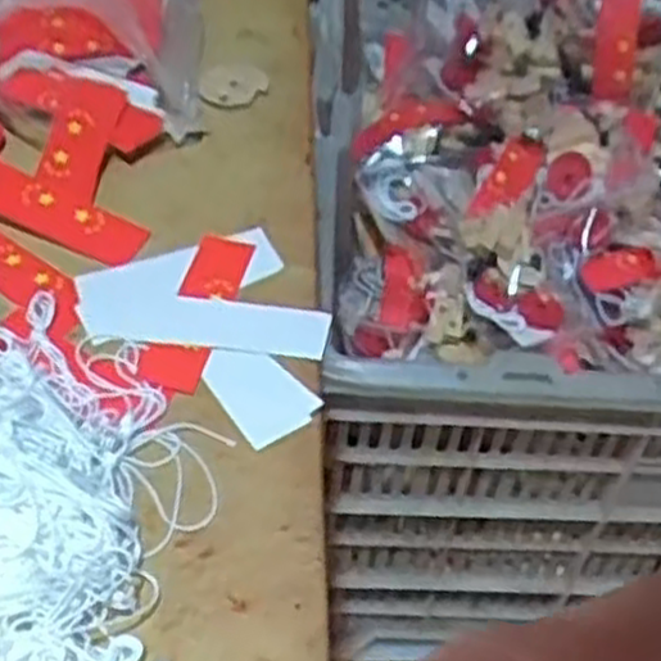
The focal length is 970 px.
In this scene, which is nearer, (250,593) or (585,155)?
(250,593)

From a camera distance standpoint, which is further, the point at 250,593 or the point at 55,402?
the point at 55,402

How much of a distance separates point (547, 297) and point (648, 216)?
3.49 inches

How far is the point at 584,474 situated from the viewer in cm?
60.1

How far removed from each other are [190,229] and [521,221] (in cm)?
25.7

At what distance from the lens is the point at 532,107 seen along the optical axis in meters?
0.64

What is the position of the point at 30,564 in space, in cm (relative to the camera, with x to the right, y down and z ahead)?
(-10.3, 8.0, 32.8)

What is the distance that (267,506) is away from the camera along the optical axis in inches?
14.40

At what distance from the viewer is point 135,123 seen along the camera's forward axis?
500 millimetres

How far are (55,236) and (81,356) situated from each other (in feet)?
0.24

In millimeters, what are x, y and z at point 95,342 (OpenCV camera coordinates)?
(-101, 5, 416)

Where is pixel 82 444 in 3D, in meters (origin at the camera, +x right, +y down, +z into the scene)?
(-0.095, 0.044, 0.367)

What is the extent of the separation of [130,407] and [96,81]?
195mm

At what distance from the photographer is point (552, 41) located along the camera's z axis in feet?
2.09

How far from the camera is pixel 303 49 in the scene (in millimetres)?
549

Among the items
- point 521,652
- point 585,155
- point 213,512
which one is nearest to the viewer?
point 521,652

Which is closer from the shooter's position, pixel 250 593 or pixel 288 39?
pixel 250 593

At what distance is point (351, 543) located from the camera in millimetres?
665

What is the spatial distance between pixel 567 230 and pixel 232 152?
24.9 centimetres

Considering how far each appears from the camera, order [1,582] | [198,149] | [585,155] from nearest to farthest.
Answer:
[1,582], [198,149], [585,155]

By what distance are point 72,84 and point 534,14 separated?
0.971 ft

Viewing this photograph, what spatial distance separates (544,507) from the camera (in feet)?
2.07

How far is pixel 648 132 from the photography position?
668mm
